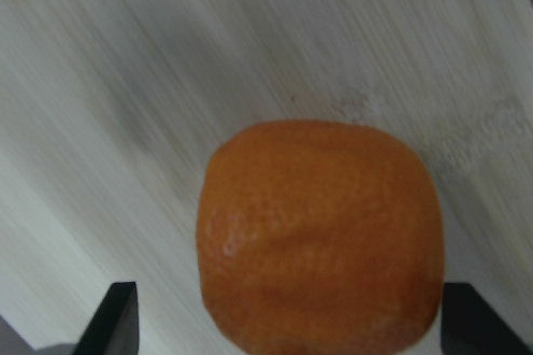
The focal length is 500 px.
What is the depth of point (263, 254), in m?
0.13
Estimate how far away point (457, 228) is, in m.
0.18
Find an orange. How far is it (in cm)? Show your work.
Pixel: (319, 225)
Endpoints: (197, 245), (442, 245)
Apparent size = 442 − 197 = 245 px
True size ≈ 7.0 cm
Distance from the camera = focal length × true size ÷ apparent size = 500 × 7.0 ÷ 245 = 14.3 cm
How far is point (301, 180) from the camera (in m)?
0.14
